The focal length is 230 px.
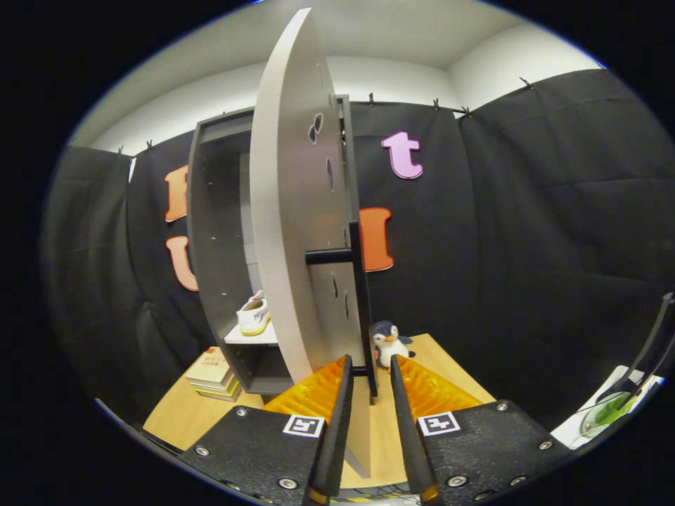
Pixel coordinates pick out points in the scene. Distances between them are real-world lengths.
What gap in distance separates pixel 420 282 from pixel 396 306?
17.4 cm

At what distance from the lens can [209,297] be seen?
1.626 ft

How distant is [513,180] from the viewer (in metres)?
0.795

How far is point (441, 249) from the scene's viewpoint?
1.026 meters

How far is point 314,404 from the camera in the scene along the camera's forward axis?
84 mm

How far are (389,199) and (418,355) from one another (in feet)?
2.556

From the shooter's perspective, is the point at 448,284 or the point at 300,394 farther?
the point at 448,284

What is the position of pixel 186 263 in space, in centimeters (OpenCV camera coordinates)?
(-75.9, 4.8, 97.6)

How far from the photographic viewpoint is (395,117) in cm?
97.8

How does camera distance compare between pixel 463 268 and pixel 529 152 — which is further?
pixel 463 268

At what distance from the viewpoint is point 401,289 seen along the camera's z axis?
103.5cm

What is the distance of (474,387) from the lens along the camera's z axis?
0.488 m

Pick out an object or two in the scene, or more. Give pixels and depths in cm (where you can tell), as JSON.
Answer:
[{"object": "grey shoe cabinet", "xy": [209, 232], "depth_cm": 53.4}, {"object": "white shoe", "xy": [254, 316], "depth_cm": 52.3}, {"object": "table", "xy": [185, 414]}, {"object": "small penguin toy", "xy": [389, 341], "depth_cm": 73.0}]

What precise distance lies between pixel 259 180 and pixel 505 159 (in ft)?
3.923

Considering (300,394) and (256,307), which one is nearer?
(300,394)

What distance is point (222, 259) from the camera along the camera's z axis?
0.595 m

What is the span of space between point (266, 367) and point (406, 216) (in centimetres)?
90.8

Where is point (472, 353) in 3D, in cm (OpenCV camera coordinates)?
(79.7, 69.8, 108.4)
